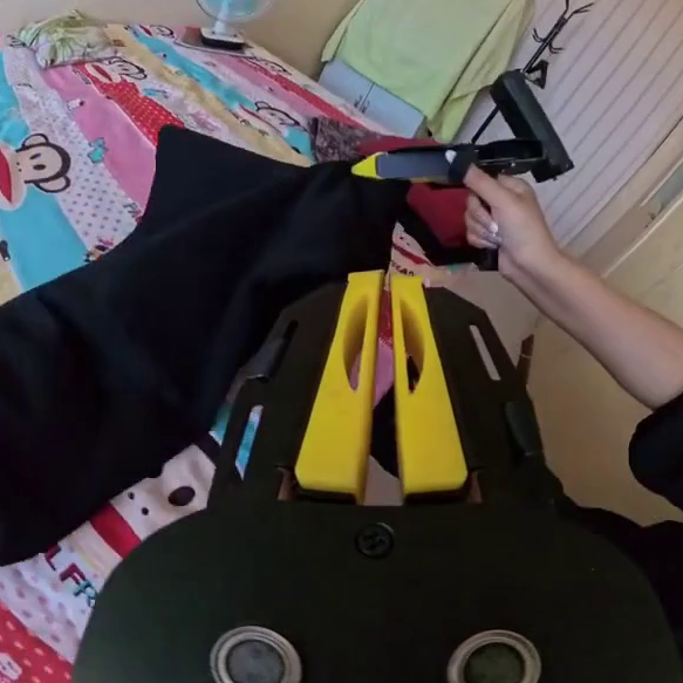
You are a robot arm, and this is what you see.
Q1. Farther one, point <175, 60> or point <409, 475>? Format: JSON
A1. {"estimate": "point <175, 60>"}

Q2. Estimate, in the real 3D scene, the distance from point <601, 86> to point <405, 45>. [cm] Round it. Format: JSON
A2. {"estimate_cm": 121}

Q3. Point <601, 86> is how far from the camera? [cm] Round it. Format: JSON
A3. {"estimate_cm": 114}

